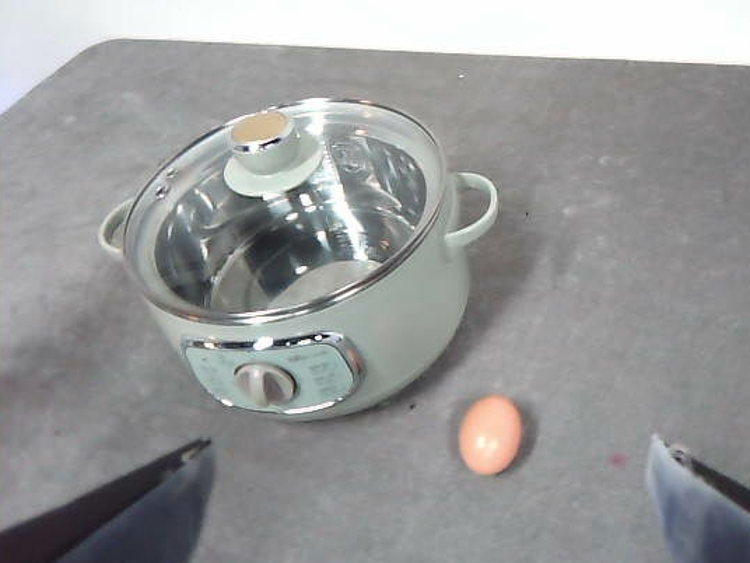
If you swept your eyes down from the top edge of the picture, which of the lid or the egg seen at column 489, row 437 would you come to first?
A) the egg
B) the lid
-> B
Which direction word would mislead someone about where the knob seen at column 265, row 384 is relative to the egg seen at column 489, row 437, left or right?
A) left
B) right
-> B
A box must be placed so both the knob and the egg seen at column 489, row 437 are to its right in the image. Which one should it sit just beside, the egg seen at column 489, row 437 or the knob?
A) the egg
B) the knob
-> B
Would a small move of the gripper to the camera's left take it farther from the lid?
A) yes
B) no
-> B
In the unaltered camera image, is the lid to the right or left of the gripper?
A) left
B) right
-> A
